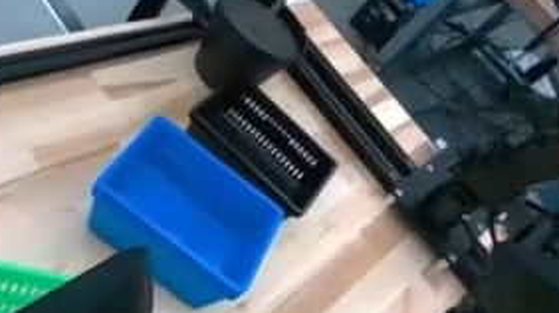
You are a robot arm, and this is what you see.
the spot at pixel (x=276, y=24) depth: 0.77 m
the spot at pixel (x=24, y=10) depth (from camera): 1.81 m
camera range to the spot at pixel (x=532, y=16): 1.98 m
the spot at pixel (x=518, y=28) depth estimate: 3.33 m
